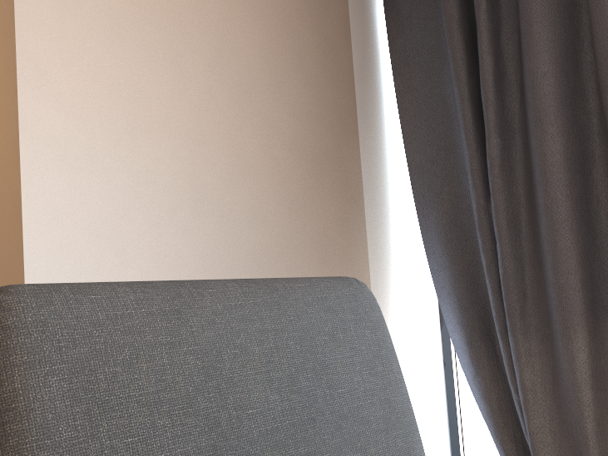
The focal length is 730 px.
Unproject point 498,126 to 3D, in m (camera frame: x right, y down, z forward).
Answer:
(0.70, -0.36, 2.61)

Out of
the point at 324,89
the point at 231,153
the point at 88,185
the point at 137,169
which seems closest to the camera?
the point at 88,185

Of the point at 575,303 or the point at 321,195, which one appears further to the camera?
the point at 321,195

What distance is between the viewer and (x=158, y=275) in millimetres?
1961

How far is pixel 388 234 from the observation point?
111 inches

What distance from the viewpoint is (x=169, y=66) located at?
82.2 inches

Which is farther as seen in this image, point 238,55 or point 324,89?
point 324,89

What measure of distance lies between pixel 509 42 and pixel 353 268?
1.01 meters

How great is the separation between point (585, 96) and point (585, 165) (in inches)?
9.6

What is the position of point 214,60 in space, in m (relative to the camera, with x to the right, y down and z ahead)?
(-0.27, -0.50, 2.22)

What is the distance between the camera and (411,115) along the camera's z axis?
294cm

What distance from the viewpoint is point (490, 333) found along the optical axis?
9.02 feet

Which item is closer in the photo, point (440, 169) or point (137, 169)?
point (137, 169)

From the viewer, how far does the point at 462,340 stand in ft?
9.13

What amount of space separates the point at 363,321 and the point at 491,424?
87.3 inches

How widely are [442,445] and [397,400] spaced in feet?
8.02

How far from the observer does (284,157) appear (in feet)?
7.91

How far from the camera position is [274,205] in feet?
7.69

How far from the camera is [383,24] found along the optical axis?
2991 mm

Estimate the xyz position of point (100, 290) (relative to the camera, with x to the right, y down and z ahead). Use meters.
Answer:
(-0.14, 0.04, 0.50)

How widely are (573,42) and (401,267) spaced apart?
3.38ft

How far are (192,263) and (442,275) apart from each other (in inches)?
46.0

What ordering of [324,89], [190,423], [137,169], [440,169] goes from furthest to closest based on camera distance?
1. [440,169]
2. [324,89]
3. [137,169]
4. [190,423]
